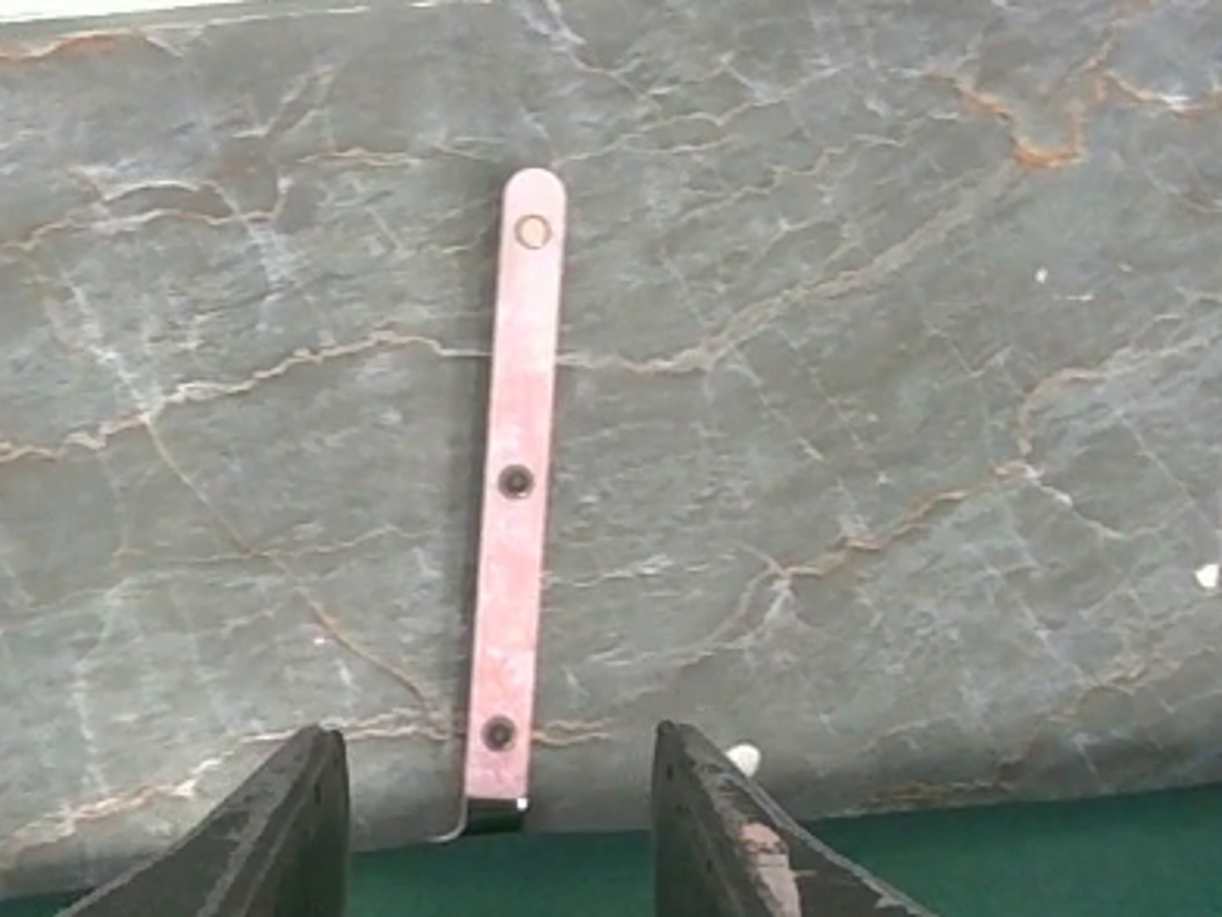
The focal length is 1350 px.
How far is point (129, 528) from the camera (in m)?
0.25
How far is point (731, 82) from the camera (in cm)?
25.9
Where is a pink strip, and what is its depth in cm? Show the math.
Pixel: (534, 198)
Endpoints: (495, 802), (535, 170)
Span in pixels = sqrt((535 - 495)**2 + (802 - 170)**2) = 633 px
Real span ~ 12.0 cm
Distance from the camera = focal length * real span / span in pixels = 1350 * 12.0 / 633 = 25.6 cm
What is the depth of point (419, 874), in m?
0.24
